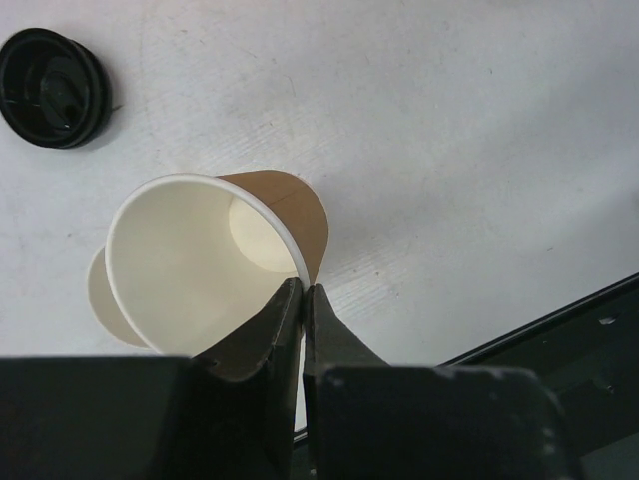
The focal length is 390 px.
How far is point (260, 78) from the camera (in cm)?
33.8
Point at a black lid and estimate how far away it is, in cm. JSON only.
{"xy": [54, 84], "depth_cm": 32.9}
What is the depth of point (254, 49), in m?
0.335
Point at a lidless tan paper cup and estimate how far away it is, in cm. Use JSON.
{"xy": [201, 249], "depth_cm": 19.9}
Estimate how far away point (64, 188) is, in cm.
35.6
